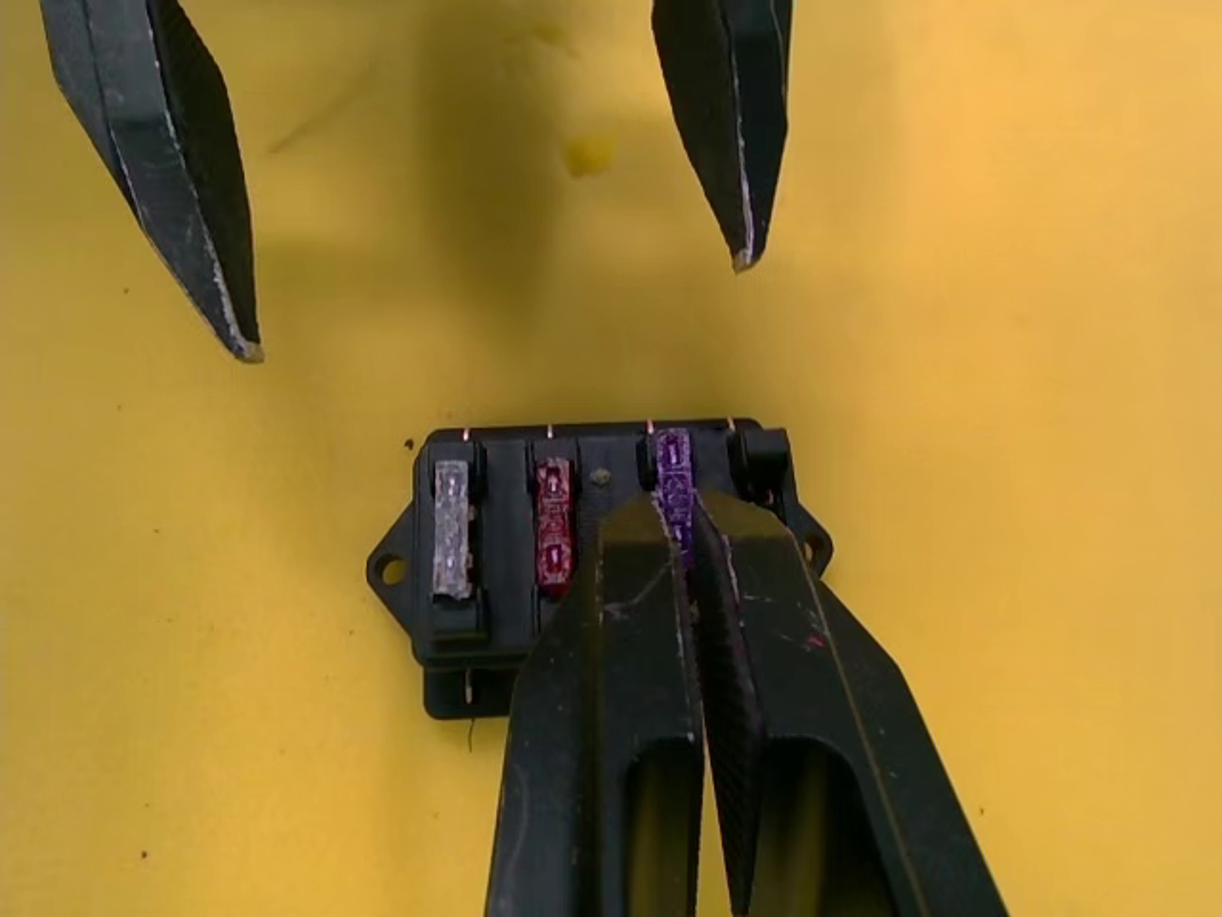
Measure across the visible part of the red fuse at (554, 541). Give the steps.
Actual span ~ 2.3 cm
Edges: (553, 459), (556, 596)
Span in the image = sqrt((556 - 553)**2 + (596 - 459)**2) = 137 px
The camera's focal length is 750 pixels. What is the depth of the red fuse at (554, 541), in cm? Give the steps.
Distance = focal length * actual span / span in the image = 750 * 2.3 / 137 = 12.6 cm
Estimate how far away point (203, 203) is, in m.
0.097
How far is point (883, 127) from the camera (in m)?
0.171
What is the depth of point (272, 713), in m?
0.123
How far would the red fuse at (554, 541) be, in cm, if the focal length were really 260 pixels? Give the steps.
Distance = focal length * actual span / span in the image = 260 * 2.3 / 137 = 4.4 cm
